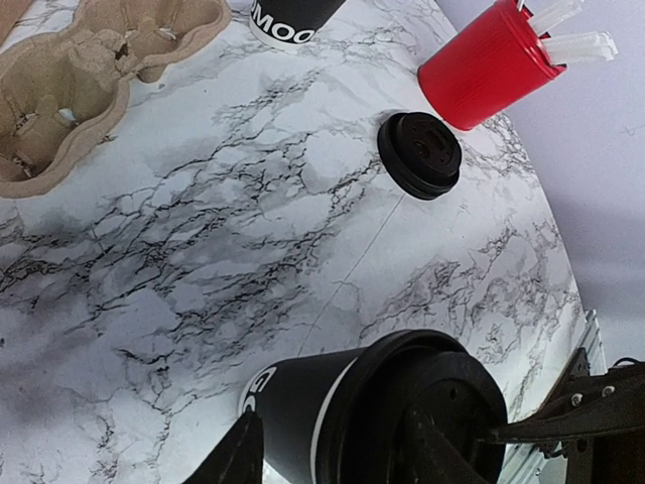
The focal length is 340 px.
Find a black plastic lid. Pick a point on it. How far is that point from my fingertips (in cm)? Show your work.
Where the fingertips would meet: pixel (331, 425), depth ≈ 9.3 cm
Black plastic lid: pixel (419, 150), depth ≈ 28.7 cm
Ahead = object depth - fingertip depth = 28.7 - 9.3 = 19.4 cm
Right of the fingertips ≈ 8.0 cm
Down from the fingertips ≈ -14.0 cm
Total distance = sqrt(ahead^2 + right^2 + down^2) = sqrt(19.4^2 + 8.0^2 + (-14.0)^2) = 25.2 cm
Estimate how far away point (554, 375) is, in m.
0.364
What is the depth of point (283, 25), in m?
0.243
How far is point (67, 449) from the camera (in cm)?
12.6
